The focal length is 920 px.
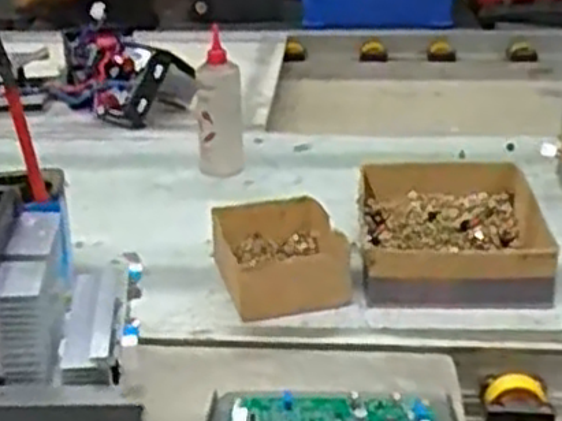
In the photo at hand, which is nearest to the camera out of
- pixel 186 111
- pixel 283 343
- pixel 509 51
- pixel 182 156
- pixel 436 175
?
pixel 283 343

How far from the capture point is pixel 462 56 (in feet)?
5.730

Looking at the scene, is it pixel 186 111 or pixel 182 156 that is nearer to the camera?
pixel 182 156

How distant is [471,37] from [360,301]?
1.059 meters

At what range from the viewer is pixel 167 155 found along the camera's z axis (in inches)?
45.59

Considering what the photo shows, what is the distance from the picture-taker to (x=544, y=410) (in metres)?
0.708

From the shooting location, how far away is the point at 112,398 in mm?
563

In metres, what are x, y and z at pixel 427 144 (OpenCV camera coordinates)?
(0.191, -0.086, 1.210)

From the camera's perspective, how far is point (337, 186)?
106.0cm

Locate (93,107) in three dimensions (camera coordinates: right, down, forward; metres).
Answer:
(-0.260, -0.143, 1.281)

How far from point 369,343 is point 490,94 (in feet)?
2.998

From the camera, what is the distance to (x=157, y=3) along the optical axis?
2.242 m

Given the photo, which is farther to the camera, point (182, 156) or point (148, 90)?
point (148, 90)

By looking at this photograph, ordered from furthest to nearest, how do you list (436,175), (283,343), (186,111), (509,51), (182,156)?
1. (509,51)
2. (186,111)
3. (182,156)
4. (436,175)
5. (283,343)

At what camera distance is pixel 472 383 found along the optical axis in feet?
2.444

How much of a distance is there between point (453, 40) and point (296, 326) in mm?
1103

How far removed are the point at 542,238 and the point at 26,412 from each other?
485 millimetres

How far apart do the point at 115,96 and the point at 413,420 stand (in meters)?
0.813

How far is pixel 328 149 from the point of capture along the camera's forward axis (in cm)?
118.0

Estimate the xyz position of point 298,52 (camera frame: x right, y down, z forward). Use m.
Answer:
(0.034, -0.300, 1.766)

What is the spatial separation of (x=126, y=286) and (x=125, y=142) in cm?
59.3

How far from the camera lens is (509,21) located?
1.808 metres

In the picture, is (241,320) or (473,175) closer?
(241,320)
